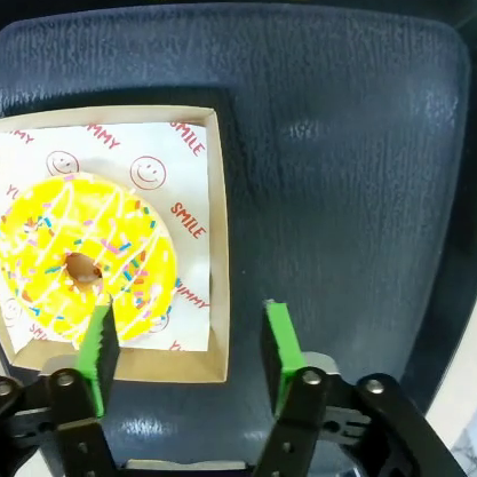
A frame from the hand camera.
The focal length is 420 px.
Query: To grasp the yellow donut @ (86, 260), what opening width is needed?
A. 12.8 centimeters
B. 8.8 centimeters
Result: B
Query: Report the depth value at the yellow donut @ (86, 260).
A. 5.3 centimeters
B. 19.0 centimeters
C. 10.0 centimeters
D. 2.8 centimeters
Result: B
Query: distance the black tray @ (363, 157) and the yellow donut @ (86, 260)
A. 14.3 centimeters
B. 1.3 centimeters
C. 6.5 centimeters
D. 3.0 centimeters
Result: A
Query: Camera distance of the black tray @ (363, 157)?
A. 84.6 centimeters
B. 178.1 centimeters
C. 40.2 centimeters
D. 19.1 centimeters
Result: D
